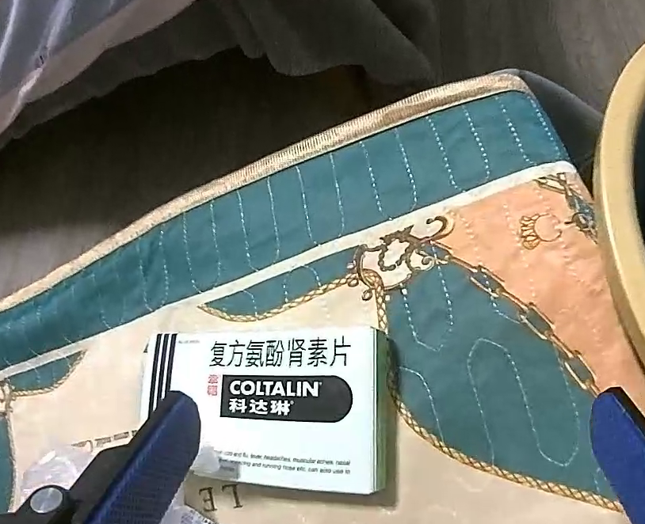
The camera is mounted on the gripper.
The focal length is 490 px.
(1) What depth does the camera see pixel [551, 296] at? Give it in cm.
Solution: 19.2
(2) Determine the distance from pixel [331, 365] to pixel [356, 58]. Give it in cm.
Solution: 35.9
(3) how far away is pixel [356, 58] from the camera in this shot
Give it in cm.
Solution: 45.9
(4) the camera and pixel [109, 59] more than 24 cm apart? Reply YES or NO.
Solution: YES
(5) I want to know how far pixel [630, 511] is from the camera. Give it in cm.
Solution: 7.7
(6) Give me the depth of pixel [331, 365]. Give it in cm.
Solution: 20.0
(7) Please tell me the depth of pixel [520, 146] as seen from the camera. Give it in cm.
Solution: 22.0
(8) What depth does the camera see pixel [284, 29] at? Give it in cm.
Solution: 40.6
